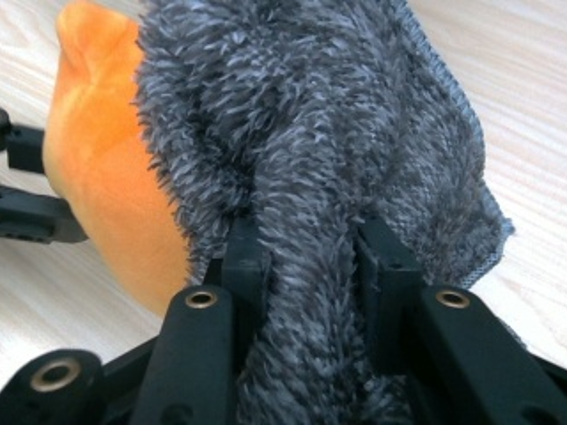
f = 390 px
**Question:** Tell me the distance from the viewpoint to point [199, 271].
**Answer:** 9.0cm.

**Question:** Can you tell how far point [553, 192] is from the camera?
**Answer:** 23.4cm.

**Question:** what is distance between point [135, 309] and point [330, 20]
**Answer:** 16.5cm.

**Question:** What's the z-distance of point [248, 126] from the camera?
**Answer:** 8.8cm.

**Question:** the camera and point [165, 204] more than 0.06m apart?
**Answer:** Yes.

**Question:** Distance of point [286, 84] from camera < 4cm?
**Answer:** No.

